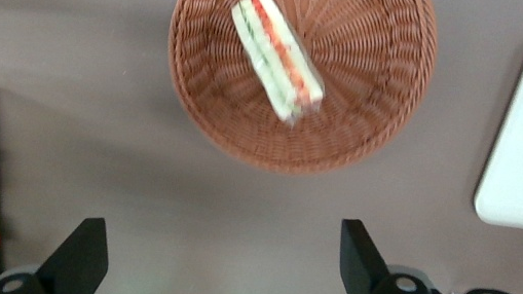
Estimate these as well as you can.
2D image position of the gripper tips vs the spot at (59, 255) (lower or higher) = higher
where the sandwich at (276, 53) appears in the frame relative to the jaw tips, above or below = above
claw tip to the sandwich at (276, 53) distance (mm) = 259
